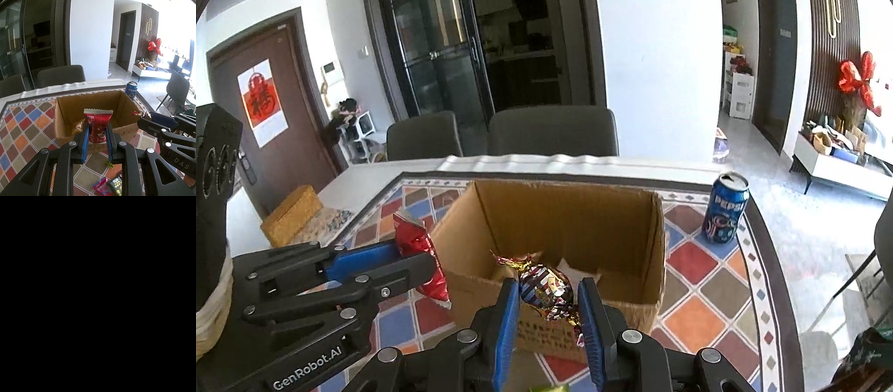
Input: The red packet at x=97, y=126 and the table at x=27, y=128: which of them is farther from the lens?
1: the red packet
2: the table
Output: 2
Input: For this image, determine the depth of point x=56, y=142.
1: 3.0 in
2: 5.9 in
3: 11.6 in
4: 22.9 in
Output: 3
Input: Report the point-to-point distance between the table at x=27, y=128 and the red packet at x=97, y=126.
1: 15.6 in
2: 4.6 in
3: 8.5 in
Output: 1
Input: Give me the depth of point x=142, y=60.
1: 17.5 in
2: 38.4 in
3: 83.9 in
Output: 3
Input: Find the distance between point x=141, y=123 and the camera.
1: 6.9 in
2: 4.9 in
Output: 2
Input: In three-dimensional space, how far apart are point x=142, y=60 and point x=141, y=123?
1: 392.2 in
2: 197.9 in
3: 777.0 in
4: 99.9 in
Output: 4
